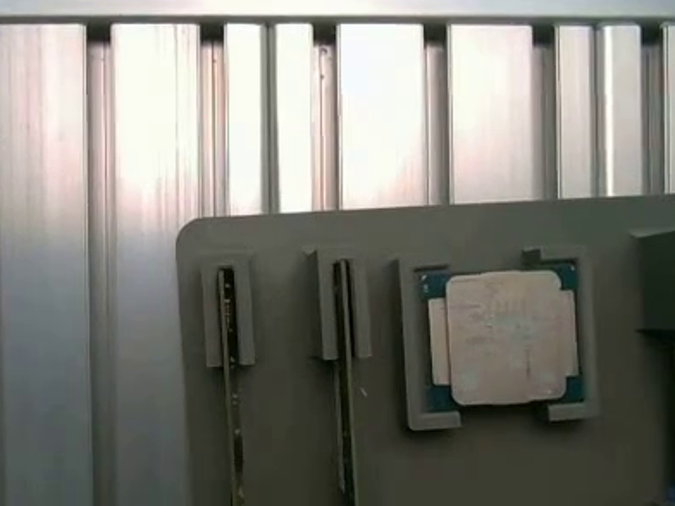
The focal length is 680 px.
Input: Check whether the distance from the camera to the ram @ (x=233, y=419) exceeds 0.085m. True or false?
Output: True.
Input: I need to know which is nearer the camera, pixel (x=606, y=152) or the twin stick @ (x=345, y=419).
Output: The twin stick @ (x=345, y=419).
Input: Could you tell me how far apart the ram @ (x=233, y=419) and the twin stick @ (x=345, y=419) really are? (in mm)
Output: 35mm.
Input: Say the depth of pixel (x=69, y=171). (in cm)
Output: 23.2cm.
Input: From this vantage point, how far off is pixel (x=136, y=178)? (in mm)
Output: 235mm.
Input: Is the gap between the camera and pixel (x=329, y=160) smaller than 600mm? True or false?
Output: True.
